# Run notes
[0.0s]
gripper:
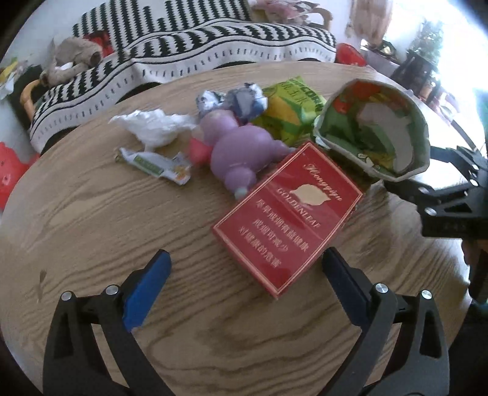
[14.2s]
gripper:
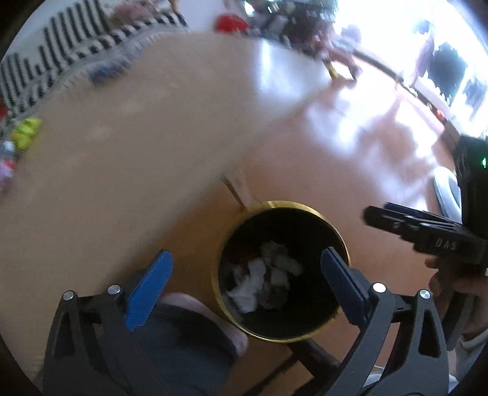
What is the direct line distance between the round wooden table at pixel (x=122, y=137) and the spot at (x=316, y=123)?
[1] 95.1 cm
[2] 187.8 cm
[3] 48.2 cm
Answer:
[1]
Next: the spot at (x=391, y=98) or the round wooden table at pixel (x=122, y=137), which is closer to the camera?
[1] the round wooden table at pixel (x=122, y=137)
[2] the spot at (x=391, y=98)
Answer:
[1]
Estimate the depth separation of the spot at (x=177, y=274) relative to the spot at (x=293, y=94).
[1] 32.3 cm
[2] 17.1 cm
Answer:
[1]
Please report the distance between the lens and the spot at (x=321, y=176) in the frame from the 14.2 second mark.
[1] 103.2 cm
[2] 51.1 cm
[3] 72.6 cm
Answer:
[3]
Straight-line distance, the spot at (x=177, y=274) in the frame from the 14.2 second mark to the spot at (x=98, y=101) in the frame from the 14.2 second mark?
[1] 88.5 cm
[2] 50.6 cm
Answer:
[2]
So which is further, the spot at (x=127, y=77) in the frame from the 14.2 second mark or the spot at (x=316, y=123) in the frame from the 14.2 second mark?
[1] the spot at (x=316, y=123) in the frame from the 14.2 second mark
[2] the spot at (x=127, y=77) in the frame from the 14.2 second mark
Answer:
[1]
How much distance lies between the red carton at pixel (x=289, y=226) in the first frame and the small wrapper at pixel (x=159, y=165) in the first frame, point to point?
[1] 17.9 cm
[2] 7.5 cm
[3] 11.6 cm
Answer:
[3]
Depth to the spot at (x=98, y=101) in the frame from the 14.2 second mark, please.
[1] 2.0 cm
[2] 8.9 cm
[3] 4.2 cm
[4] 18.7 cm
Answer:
[4]
